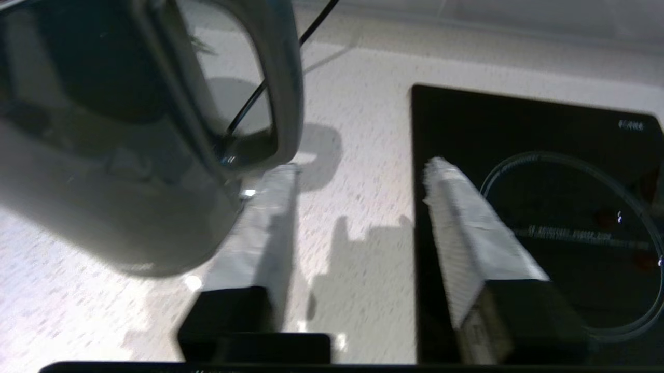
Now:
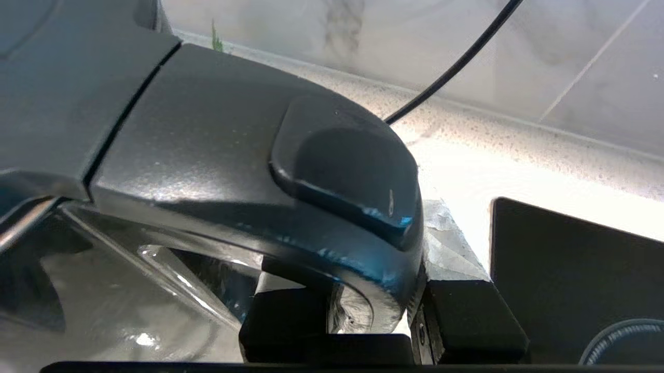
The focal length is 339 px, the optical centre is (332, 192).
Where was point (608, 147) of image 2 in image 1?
[495, 30]
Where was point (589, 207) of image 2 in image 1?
[487, 82]
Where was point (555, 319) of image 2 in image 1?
[463, 164]
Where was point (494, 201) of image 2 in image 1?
[411, 87]
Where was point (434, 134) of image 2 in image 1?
[357, 42]
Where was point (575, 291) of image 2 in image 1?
[477, 143]
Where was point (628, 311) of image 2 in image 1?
[516, 150]
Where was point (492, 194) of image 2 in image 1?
[409, 83]
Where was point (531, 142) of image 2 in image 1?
[435, 35]
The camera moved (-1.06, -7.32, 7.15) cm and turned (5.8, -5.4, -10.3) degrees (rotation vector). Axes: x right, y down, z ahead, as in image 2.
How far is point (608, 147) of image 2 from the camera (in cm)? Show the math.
Match in image 1: (495, 30)
Lens distortion: small
Corrected for the turn = (495, 30) rotated by (-5.8, 5.4, 10.3) degrees = (553, 97)
Disparity in x = 553 - 608 = -55 px
Pixels from centre = 553 - 332 = 221 px
Depth = (focal length × move right - pixels from centre × move ahead) / disparity = (339 × (-1.06) - 221 × 7.15) / (-55) = (-359.34 - 1580.15) / (-55) = -1939.49 / (-55) = 35.3 cm
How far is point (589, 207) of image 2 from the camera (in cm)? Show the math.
Match in image 1: (487, 82)
Lens distortion: small
Corrected for the turn = (487, 82) rotated by (-5.8, 5.4, 10.3) degrees = (538, 147)
Disparity in y = 147 - 207 = -60 px
Pixels from centre = 147 - 192 = -45 px
Depth = (focal length × move down - pixels from centre × move ahead) / disparity = (339 × (-7.32) - (-45) × 7.15) / (-60) = (-2481.48 - (-321.75)) / (-60) = -2159.73 / (-60) = 36.0 cm
